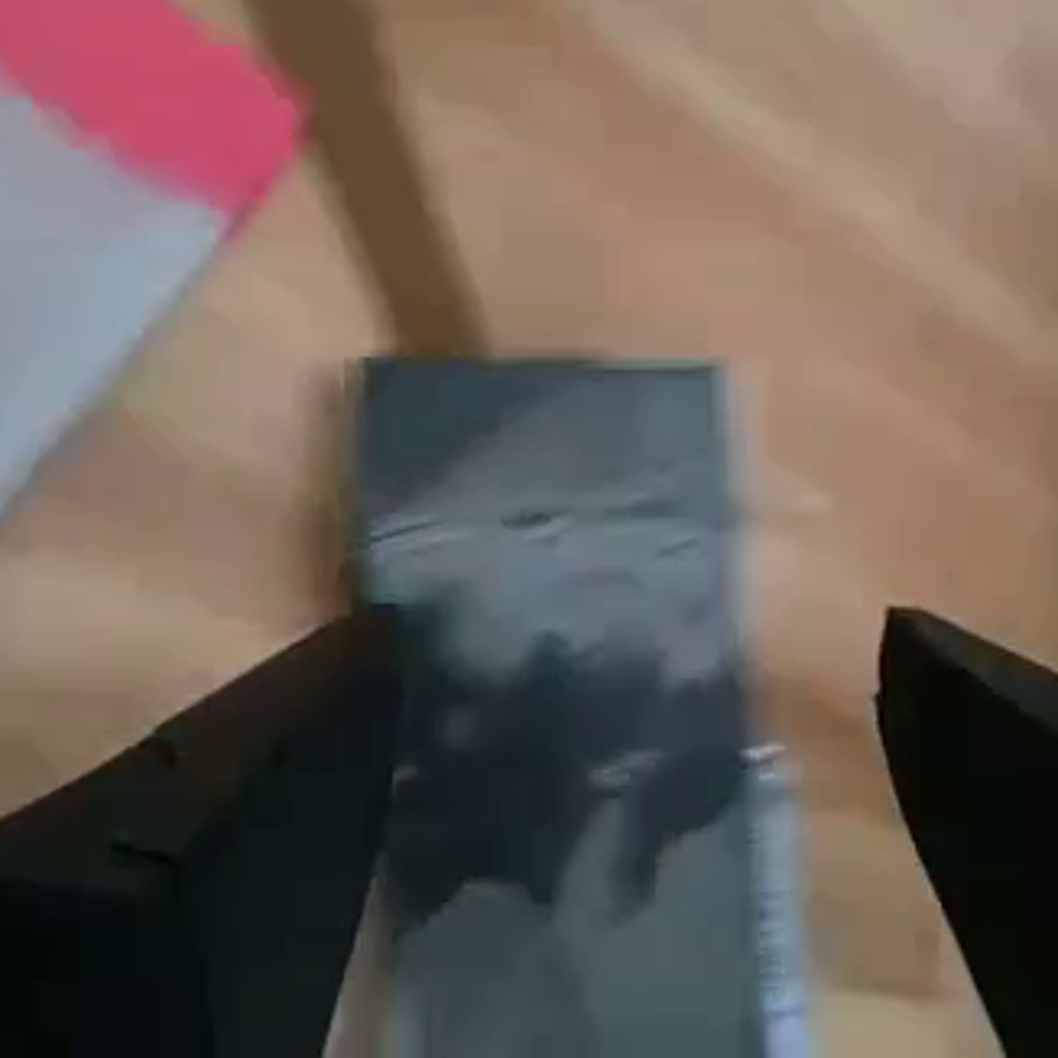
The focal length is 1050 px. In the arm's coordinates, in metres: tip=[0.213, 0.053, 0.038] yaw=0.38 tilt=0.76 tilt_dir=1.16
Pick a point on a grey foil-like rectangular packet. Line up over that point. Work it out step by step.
Grey foil-like rectangular packet: pixel (553, 637)
Going straight down, the gripper lands at: (455, 641)
Gap right in the image ≈ 0.014 m
Gap up in the image ≈ 0.001 m
Image right, in the arm's axes = (cos(yaw), sin(yaw)) = (cos(0.38), sin(0.38)) = (0.929, 0.371)
Image up, in the arm's axes = (-sin(yaw), cos(yaw)) = (-0.371, 0.929)
Move = gap right × image right + gap up × image up = 0.014 × (0.929, 0.371) + 0.001 × (-0.371, 0.929) = (0.013, 0.006) m
New position = tip + move = (0.213, 0.053) + (0.013, 0.006) = (0.226, 0.059) m
Distance to move = √(0.013² + 0.006²) = 0.014 m
Lined up to begin with (within 0.02 m)? 0.014 < 0.02, so yes
